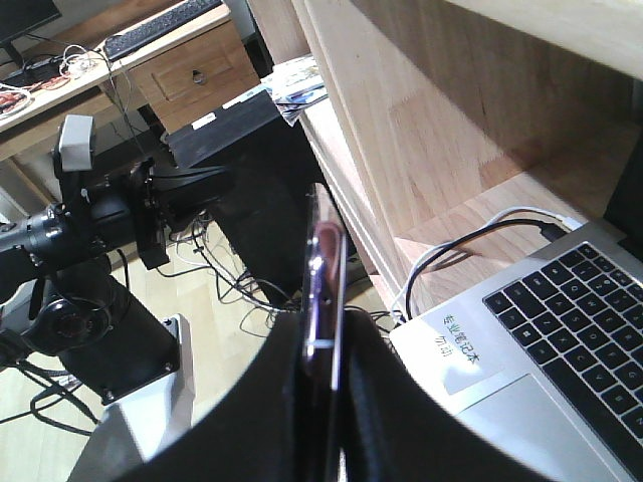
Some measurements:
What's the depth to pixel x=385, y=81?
446 mm
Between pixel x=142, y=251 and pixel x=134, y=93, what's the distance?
1505 mm
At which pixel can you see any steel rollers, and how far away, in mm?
Not in the image
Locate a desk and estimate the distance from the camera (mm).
x=151, y=50, 1691 mm
